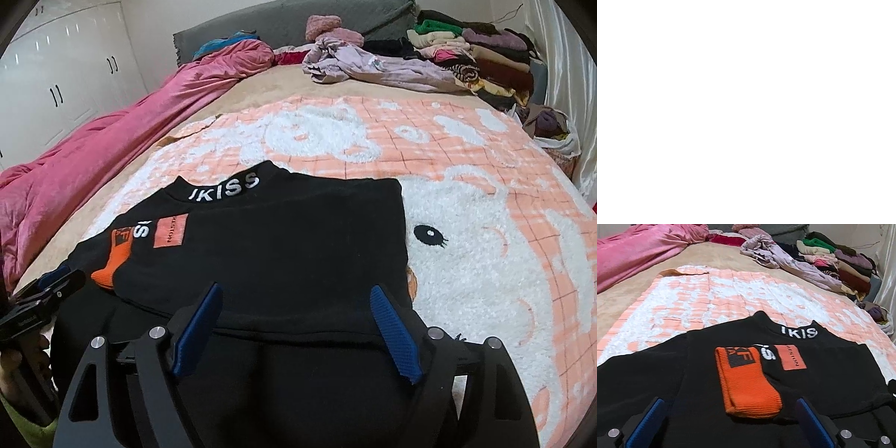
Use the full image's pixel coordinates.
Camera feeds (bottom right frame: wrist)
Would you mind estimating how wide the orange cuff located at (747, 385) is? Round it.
about 5 centimetres
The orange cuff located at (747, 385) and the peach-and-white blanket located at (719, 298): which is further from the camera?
the peach-and-white blanket
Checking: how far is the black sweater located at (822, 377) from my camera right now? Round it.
about 20 centimetres
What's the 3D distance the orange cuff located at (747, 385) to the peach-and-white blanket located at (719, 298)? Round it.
about 24 centimetres
